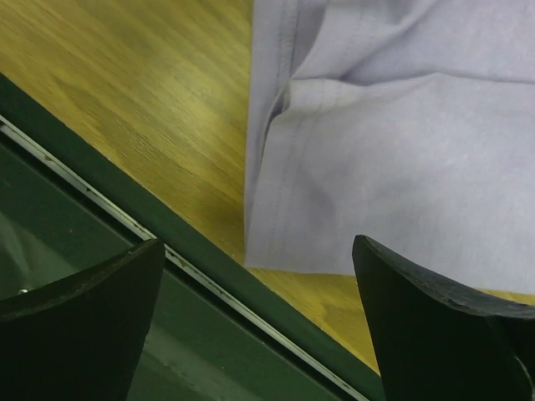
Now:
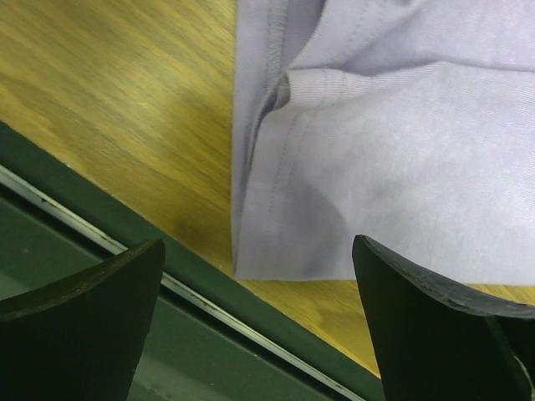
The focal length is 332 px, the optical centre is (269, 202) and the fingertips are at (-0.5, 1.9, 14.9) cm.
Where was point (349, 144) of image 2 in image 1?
[350, 147]
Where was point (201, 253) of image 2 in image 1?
[217, 242]
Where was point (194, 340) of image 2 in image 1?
[209, 324]
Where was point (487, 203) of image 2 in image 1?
[487, 208]
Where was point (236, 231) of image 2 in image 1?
[247, 223]
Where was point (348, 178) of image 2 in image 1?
[350, 179]
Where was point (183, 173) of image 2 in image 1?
[203, 168]
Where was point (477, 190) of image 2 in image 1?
[477, 196]
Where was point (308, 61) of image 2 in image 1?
[308, 72]
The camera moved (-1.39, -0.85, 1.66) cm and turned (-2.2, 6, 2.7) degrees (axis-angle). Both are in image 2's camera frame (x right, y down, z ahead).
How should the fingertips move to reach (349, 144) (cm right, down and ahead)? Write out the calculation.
Match in image 1: (350, 147)
Lens distortion: small
Without the rotation = (350, 147) rotated by (2.2, -6, -2.7) degrees = (311, 132)
Shift in x = 311 - 349 = -38 px
Pixels from centre = 311 - 269 = 42 px
Depth = (focal length * move right - pixels from centre * move ahead) / shift = (332 * (-1.39) - 42 * 1.66) / (-38) = (-461.48 - 69.72) / (-38) = -531.2 / (-38) = 14.0 cm
Right of the camera = (x - centre x) * depth / focal length = (349 - 269) * 14.0 / 332 = 3.4 cm
Down from the camera = (y - centre y) * depth / focal length = (144 - 202) * 14.0 / 332 = -2.4 cm
From the fingertips = (right, down, depth) - fingertips = (3.4, -2.4, 14.0) - (-0.5, 1.9, 14.9) = (3.9, -4.3, -0.9) cm
If I closed now, would that point be between the fingertips? no
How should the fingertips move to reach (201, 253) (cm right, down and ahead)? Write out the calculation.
Match in image 1: (217, 242)
Lens distortion: small
Without the rotation = (217, 242) rotated by (2.2, -6, -2.7) degrees = (183, 233)
Shift in y = 233 - 253 = -20 px
Pixels from centre = 233 - 202 = 31 px
Depth = (focal length * move down - pixels from centre * move ahead) / shift = (332 * (-0.85) - 31 * 1.66) / (-20) = (-282.2 - 51.46) / (-20) = -333.66 / (-20) = 16.7 cm
Right of the camera = (x - centre x) * depth / focal length = (201 - 269) * 16.7 / 332 = -3.4 cm
Down from the camera = (y - centre y) * depth / focal length = (253 - 202) * 16.7 / 332 = 2.6 cm
From the fingertips = (right, down, depth) - fingertips = (-3.4, 2.6, 16.7) - (-0.5, 1.9, 14.9) = (-2.9, 0.7, 1.8) cm
If I closed now, would that point be between the fingertips? maybe
